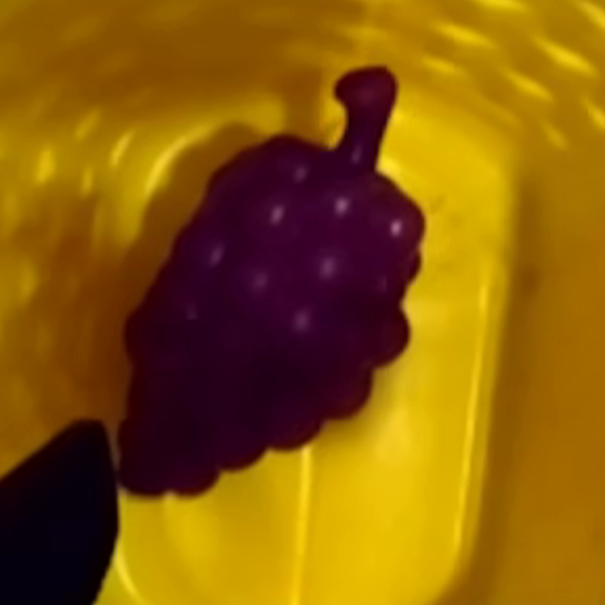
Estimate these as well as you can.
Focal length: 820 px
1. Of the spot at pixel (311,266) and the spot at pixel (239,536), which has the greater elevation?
spot at pixel (311,266)
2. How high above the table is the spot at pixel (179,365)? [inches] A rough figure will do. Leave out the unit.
2
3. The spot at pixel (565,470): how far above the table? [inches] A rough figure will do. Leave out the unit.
1
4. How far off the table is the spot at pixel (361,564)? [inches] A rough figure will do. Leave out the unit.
0
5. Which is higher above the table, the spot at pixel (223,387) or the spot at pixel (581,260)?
spot at pixel (223,387)
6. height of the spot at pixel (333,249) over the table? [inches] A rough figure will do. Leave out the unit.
2
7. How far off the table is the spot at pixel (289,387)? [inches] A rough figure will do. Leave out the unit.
2
